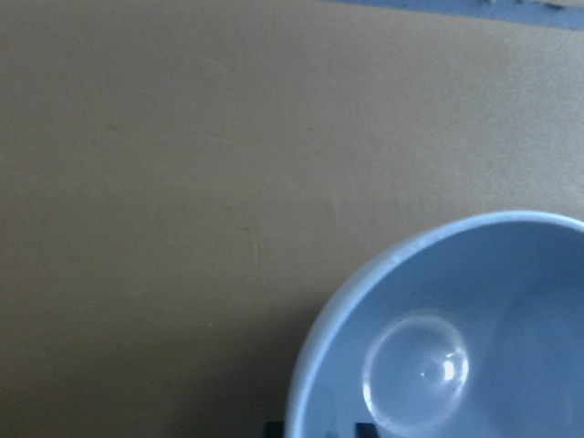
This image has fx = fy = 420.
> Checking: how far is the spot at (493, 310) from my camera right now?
176 mm
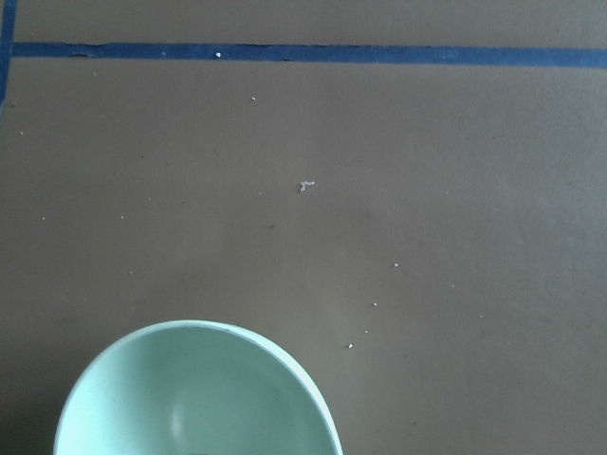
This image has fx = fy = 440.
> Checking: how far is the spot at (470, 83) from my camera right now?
237 mm
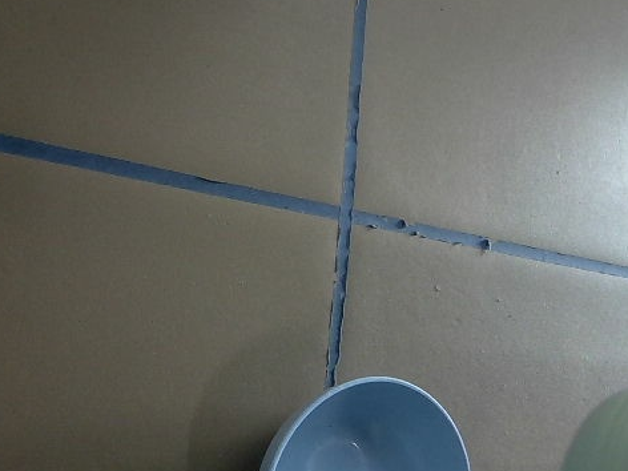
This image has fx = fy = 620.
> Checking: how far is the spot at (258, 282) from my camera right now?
398 mm
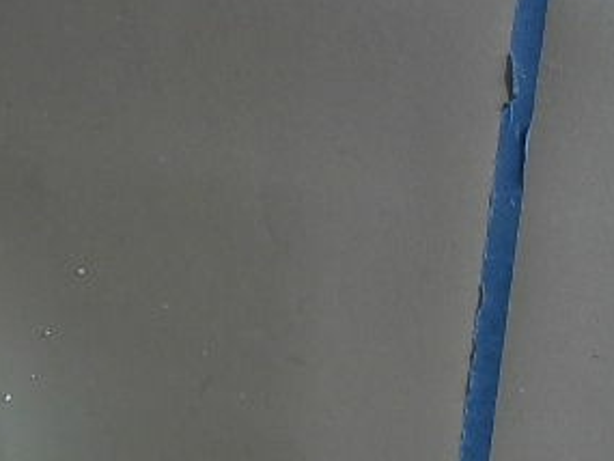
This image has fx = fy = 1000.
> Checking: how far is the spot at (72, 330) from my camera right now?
345 mm
